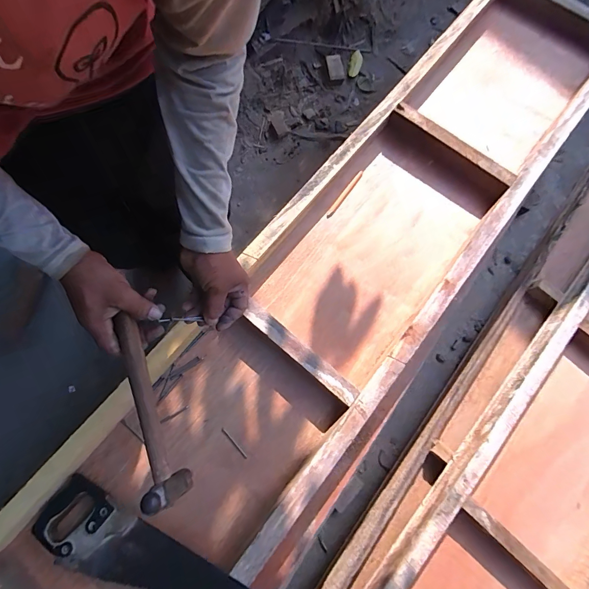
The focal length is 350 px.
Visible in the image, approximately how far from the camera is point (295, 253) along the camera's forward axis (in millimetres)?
801

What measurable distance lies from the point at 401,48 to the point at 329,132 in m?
0.476

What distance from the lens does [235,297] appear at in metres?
0.509

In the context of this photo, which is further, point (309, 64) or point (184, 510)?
point (309, 64)

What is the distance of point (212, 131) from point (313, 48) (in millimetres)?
1173

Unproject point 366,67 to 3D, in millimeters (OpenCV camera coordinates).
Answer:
(273, -874, 1348)

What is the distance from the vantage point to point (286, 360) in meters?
0.741

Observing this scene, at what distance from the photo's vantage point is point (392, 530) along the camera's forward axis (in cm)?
93.7

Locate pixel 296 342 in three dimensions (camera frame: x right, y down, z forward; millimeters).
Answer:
(1, 96, 687)

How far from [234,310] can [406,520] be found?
31.77 inches

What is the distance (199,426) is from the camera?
689 millimetres

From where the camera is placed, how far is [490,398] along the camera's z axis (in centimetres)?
102.8

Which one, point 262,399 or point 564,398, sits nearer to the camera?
point 262,399

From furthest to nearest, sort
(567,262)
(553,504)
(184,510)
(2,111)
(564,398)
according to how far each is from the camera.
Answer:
(567,262) > (564,398) > (553,504) > (184,510) > (2,111)

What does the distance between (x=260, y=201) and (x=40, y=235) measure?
881 mm

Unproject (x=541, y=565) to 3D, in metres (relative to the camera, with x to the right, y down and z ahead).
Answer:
(0.589, 0.647, 0.852)

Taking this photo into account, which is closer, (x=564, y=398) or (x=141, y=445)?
(x=141, y=445)

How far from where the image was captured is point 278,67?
1.271m

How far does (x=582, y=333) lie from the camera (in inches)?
41.32

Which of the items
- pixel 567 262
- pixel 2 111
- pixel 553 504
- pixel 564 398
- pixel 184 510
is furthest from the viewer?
pixel 567 262

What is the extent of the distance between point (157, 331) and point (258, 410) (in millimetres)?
313

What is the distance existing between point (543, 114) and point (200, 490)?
125.3 cm

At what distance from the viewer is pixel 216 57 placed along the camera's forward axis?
0.365 meters
